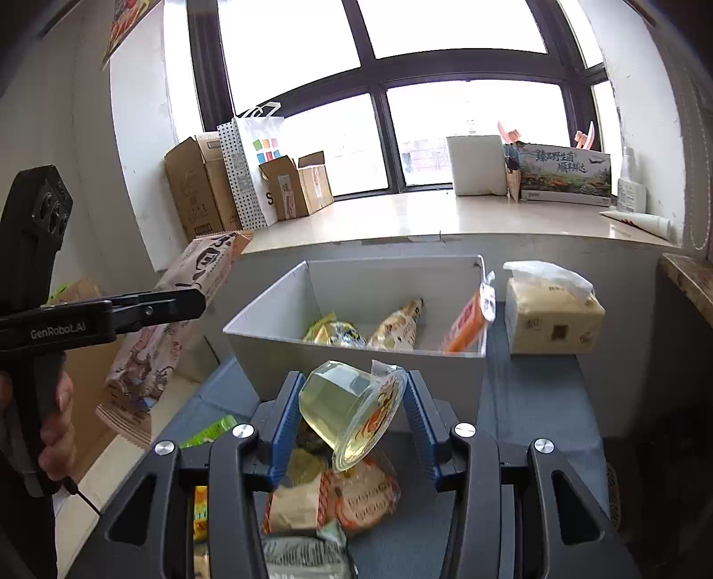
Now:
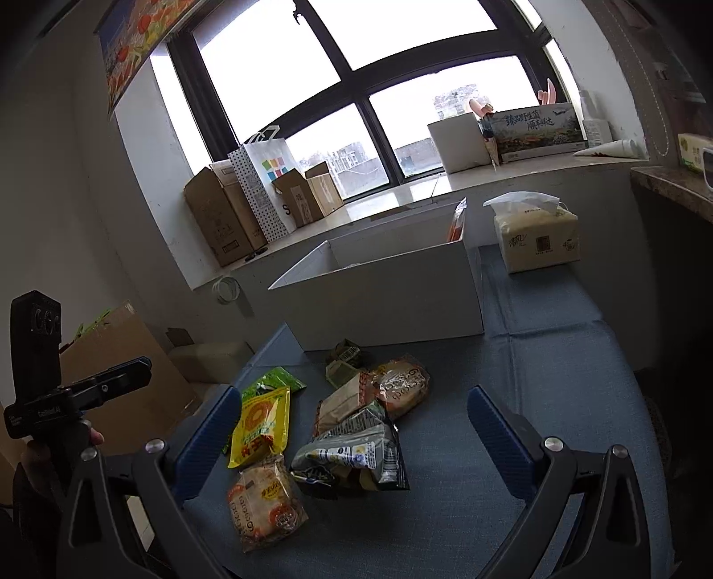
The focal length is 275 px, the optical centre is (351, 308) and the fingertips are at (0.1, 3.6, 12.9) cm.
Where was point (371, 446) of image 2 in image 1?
out of view
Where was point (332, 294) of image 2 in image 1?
[299, 360]
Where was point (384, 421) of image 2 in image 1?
[343, 557]
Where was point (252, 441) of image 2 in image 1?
[201, 520]
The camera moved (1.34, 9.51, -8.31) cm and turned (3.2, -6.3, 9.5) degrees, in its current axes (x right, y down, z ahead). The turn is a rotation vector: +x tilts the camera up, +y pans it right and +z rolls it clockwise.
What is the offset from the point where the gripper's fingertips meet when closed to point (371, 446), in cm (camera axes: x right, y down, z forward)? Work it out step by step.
Same point in image 1: out of view, so can't triangulate
Depth: about 18.3 cm
Right of the camera: about 1.5 cm
Down from the camera: about 10.1 cm
Offset = (right, down, depth) - fingertips = (1.5, 10.1, 18.3) - (0.1, 3.6, 12.9) = (1.4, 6.5, 5.4) cm
Between the fingers? no
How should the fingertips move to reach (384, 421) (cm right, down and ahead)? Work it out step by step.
Same point in image 1: (343, 557)
Lens distortion: too large to triangulate
Depth: about 20.9 cm
Right of the camera: about 2.7 cm
Down from the camera: about 9.2 cm
Offset = (right, down, depth) - fingertips = (2.7, 9.2, 20.9) - (0.1, 3.6, 12.9) = (2.6, 5.6, 8.0) cm
Between the fingers? no
